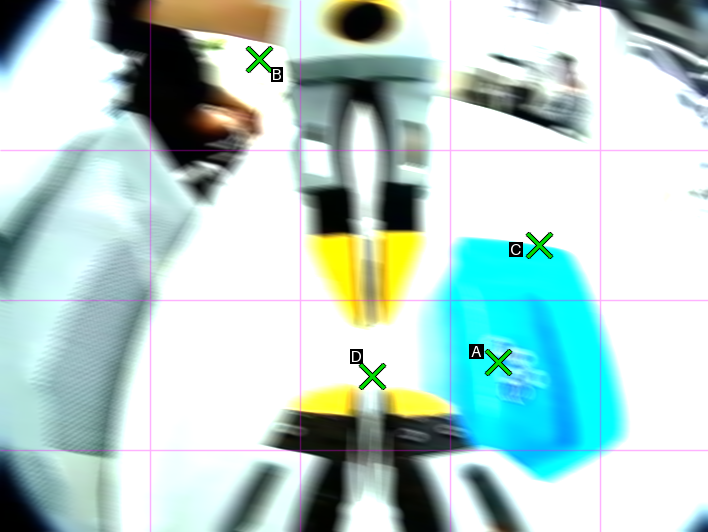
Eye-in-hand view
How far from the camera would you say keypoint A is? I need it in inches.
It's roughly 6.6 in from the lens.
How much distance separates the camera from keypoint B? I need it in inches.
Close to 108.8 in.
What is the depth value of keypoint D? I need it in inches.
Looks like 6.6 in.
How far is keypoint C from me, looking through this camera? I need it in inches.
Its depth is about 6.9 in.
